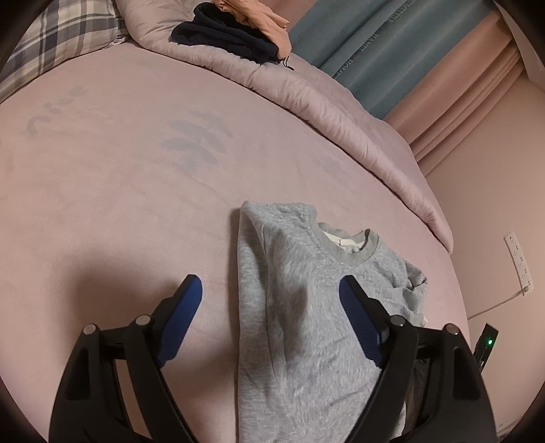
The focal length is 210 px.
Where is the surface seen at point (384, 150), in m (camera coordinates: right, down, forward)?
(0.402, -0.266, 0.652)

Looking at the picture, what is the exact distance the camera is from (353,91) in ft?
3.390

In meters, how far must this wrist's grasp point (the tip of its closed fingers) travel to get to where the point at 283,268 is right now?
0.018

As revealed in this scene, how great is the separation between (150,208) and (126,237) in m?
0.036

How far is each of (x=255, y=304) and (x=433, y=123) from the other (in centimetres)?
170.9

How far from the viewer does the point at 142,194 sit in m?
0.162

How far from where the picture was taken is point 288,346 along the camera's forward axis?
12.9 cm

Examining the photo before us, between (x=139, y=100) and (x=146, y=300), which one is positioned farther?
(x=139, y=100)

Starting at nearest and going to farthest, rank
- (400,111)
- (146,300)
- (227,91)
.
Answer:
1. (146,300)
2. (227,91)
3. (400,111)

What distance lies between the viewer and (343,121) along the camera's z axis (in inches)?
18.97

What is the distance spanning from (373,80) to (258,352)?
1419mm

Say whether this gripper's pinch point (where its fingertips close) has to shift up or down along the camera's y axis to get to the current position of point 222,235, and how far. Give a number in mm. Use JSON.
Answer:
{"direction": "up", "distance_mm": 23}

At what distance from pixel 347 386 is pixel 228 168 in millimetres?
263

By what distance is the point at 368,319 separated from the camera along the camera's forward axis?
0.076 m

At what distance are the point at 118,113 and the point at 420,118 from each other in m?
1.621

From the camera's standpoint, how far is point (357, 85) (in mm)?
1004

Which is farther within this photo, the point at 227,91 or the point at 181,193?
the point at 227,91

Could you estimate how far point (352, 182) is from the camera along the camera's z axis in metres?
0.437

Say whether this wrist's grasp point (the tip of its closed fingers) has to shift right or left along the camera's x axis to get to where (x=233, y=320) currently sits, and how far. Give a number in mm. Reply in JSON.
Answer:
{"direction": "left", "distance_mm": 31}

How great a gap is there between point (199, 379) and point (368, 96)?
144.2 cm

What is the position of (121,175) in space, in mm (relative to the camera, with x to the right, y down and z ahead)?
(-145, -45, 156)

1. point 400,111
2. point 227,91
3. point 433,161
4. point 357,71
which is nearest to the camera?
point 227,91

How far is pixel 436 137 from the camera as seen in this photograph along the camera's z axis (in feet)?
3.687

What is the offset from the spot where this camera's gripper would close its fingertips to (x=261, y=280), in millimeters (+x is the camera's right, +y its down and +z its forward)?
(-9, 9, 27)

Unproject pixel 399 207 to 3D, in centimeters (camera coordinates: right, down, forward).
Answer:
(39.8, -5.2, 57.7)

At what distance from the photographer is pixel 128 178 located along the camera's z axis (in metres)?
0.159
